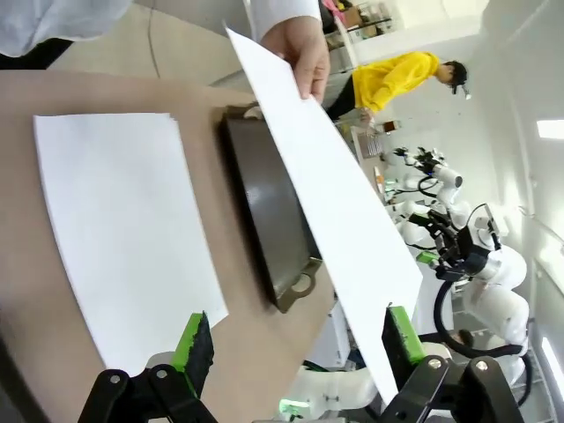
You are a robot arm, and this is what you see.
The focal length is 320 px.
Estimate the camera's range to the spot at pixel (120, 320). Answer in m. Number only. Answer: 0.293
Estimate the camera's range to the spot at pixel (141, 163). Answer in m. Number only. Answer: 0.358
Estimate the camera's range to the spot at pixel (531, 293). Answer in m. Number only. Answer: 3.452
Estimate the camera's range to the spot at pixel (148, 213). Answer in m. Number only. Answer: 0.358
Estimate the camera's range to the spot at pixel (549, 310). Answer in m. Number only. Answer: 2.853
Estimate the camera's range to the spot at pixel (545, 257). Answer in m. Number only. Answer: 2.915
